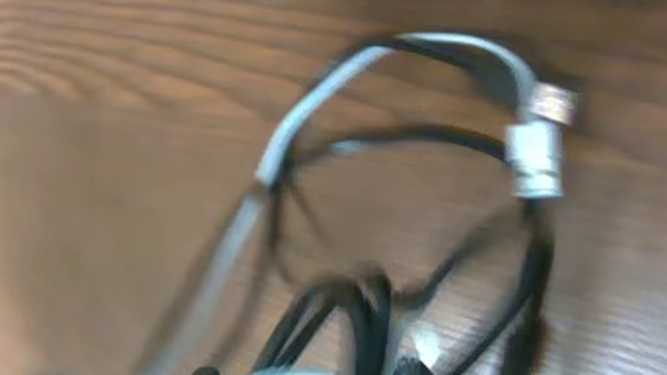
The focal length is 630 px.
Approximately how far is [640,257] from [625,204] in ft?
0.061

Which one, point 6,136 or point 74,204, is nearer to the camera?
point 74,204

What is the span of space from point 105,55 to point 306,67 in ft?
0.552

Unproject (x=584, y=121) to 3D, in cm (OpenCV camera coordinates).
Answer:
(9.1, -2.4, 23.6)

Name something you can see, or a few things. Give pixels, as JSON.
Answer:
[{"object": "black cable", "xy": [430, 133]}, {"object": "white cable", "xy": [327, 88]}]

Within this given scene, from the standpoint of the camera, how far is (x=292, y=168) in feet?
1.022

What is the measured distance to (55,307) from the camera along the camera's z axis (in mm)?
421

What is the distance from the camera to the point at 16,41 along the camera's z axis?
0.475 meters

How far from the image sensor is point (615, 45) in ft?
0.762

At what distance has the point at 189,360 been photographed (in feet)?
1.129

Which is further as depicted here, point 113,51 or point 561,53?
point 113,51

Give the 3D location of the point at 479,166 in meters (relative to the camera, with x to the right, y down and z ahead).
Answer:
(0.058, -0.008, 0.257)

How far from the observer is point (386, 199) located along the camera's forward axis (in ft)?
0.921

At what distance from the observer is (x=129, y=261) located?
37.8 cm

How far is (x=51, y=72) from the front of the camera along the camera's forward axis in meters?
0.443

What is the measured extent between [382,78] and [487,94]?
5.0 centimetres

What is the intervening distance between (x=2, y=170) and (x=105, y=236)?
14.5cm

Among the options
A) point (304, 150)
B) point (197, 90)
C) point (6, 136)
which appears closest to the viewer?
point (304, 150)
